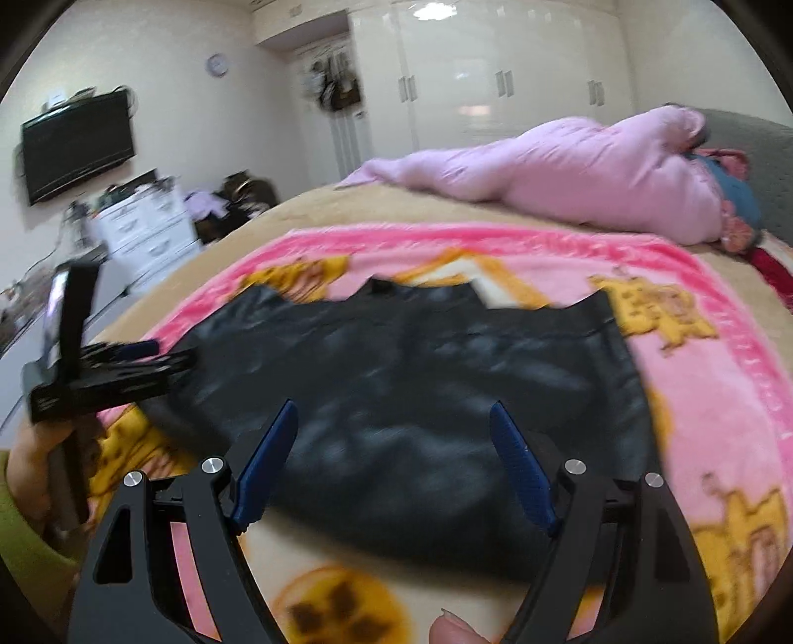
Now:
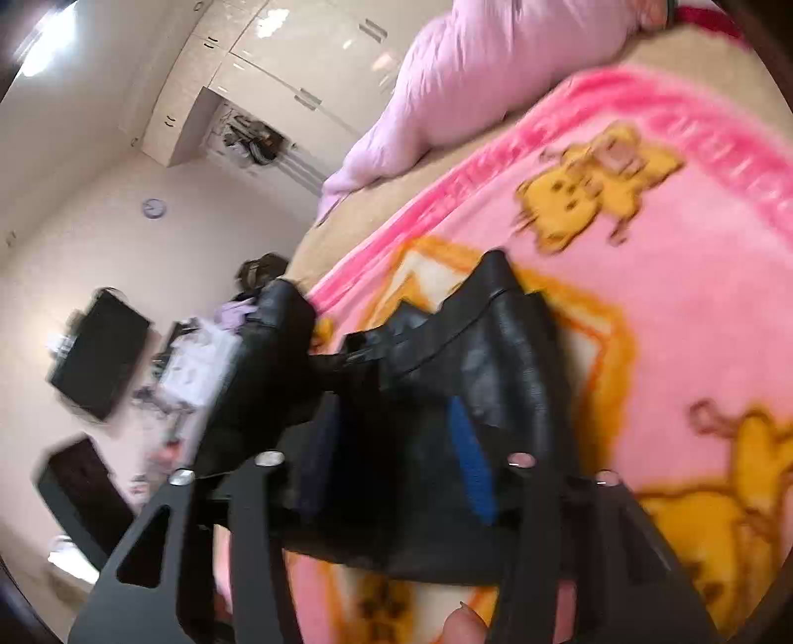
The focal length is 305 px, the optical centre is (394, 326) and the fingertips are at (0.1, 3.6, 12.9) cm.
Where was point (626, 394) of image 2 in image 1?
[664, 450]
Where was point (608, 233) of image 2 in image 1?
[658, 346]
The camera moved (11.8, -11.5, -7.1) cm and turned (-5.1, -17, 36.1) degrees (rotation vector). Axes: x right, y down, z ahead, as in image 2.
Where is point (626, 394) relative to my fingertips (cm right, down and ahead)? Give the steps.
Same point in image 1: (664, 450)
Lens distortion: too large to triangulate
Estimated depth ≈ 15.6 cm
Right of the camera ≈ 15.5 cm
Down from the camera ≈ 4.6 cm
Offset = (right, down, depth) - fingertips = (15.5, 4.6, 15.6) - (0.1, 3.6, 12.9) = (15.4, 1.0, 2.7) cm
Is that point where the fingertips would close? no
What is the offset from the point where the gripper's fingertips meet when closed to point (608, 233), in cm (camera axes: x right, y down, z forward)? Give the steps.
Same point in image 1: (658, 346)
Lens distortion: too large to triangulate
Estimated depth ≈ 22.0 cm
Right of the camera ≈ 19.8 cm
Down from the camera ≈ -8.5 cm
Offset = (right, down, depth) - fingertips = (19.8, -8.5, 22.0) - (0.1, 3.6, 12.9) = (19.7, -12.1, 9.1) cm
Is that point where the fingertips would close? no
